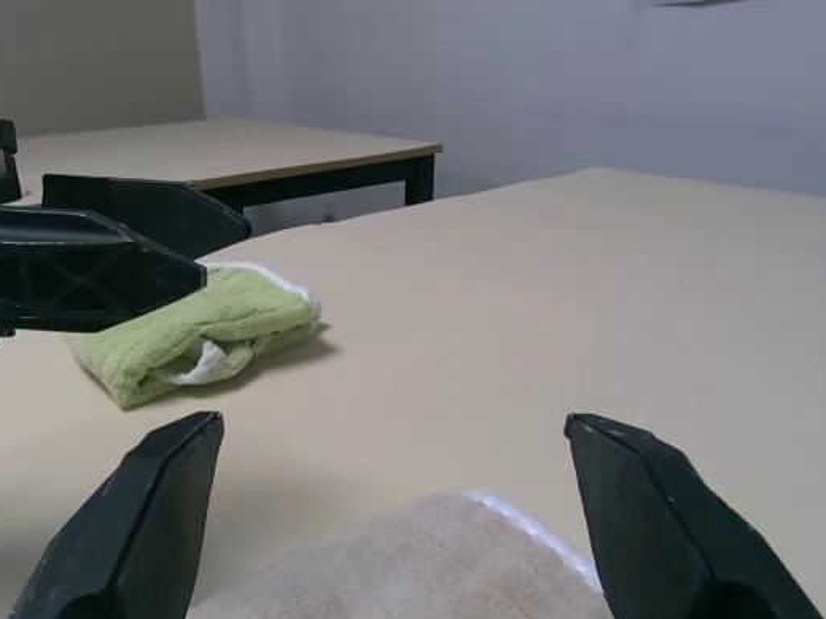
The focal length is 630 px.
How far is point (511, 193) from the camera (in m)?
0.962
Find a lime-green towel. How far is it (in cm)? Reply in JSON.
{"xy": [198, 341], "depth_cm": 41.0}
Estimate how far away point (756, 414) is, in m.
0.378
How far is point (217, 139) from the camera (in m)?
1.791
